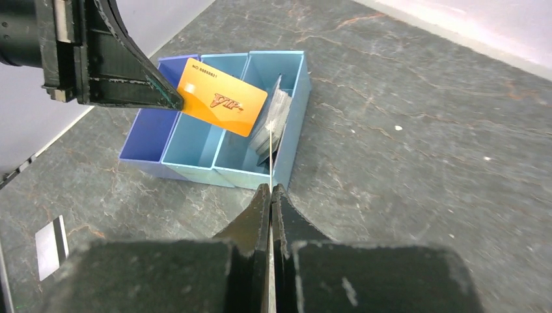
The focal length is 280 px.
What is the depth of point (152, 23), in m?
0.585
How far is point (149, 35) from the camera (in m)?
0.594
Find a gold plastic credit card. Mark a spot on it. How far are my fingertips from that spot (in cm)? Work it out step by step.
Where the fingertips would meet: pixel (271, 189), depth: about 15.0 cm
Gold plastic credit card: pixel (223, 100), depth: about 28.3 cm
Forward = object depth - fingertip depth = 28.3 - 15.0 = 13.3 cm
Right of the fingertips: about -5.0 cm
Down from the fingertips: about -7.4 cm
Total distance = sqrt(forward^2 + right^2 + down^2) = sqrt(13.3^2 + (-5.0)^2 + (-7.4)^2) = 16.0 cm
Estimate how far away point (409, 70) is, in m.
0.380
